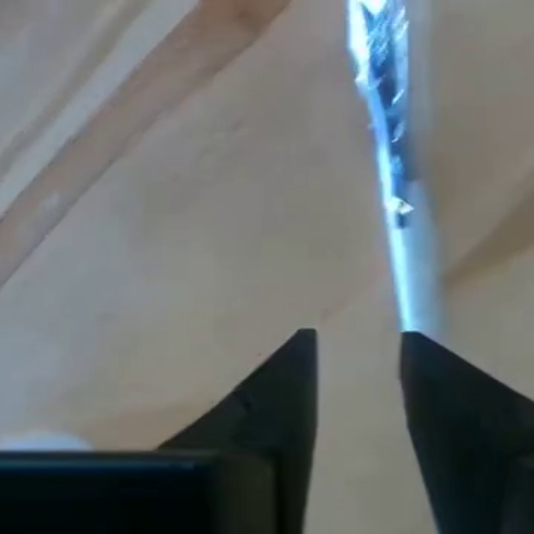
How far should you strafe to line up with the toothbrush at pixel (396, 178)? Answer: right by 16 millimetres
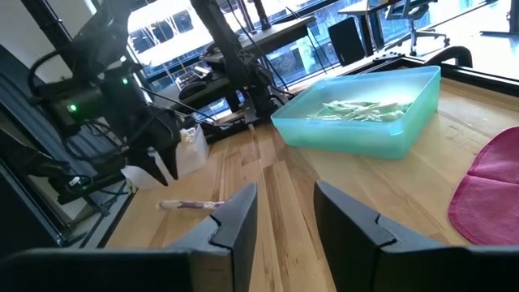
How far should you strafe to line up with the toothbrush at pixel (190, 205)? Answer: left by 143 millimetres
